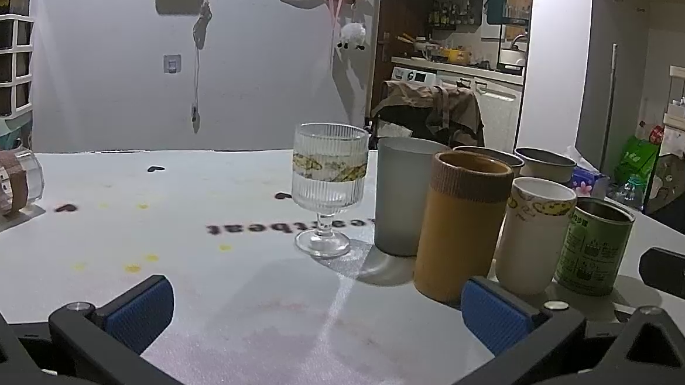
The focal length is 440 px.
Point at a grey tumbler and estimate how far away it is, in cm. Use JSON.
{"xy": [404, 158], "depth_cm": 40.9}
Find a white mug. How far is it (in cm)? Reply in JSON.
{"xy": [541, 206], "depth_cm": 33.5}
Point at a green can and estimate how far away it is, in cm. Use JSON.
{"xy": [599, 227], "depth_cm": 35.2}
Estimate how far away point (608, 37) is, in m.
1.651
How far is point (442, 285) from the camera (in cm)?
35.6
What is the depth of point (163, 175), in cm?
63.0
